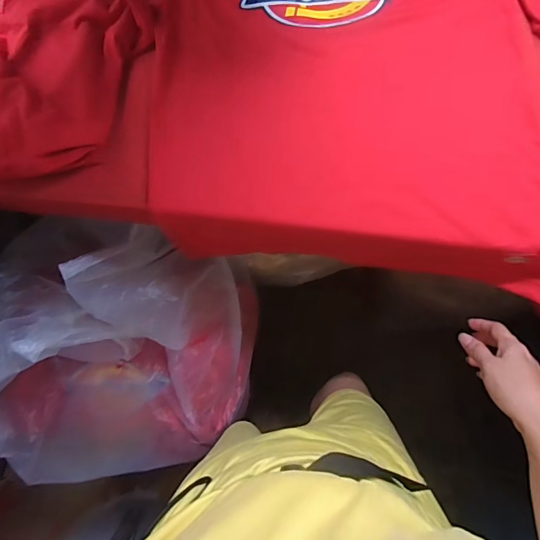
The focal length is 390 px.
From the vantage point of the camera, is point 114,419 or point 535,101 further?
point 114,419

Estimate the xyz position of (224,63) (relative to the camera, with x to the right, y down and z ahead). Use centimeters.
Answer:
(-6.3, -28.4, 49.1)

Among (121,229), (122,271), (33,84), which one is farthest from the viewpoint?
(121,229)

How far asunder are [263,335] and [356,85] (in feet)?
2.90

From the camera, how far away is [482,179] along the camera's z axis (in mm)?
493

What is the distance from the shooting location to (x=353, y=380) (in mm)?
819

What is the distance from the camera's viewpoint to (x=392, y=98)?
0.51 meters

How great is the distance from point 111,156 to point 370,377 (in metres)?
0.95

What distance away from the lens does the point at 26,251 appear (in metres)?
0.67

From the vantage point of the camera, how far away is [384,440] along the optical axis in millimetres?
600

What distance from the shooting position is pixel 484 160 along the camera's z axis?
49.1cm

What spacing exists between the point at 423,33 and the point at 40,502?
1.47 m

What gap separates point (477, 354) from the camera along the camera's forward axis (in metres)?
0.48

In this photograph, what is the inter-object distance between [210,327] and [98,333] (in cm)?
19.7

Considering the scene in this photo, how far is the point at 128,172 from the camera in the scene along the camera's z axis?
48.1cm

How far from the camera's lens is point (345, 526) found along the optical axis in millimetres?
278

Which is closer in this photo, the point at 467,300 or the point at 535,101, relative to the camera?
the point at 535,101

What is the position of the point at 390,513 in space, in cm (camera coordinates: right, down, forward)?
(8.3, 16.4, 30.9)

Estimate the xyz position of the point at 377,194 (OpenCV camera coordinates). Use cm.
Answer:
(15.1, -11.0, 53.8)

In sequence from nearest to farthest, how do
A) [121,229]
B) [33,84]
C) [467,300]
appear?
[33,84] → [121,229] → [467,300]

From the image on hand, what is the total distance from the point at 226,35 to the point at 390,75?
23.8 cm

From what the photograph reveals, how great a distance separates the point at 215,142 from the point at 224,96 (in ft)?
0.21

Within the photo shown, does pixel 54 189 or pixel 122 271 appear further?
pixel 122 271
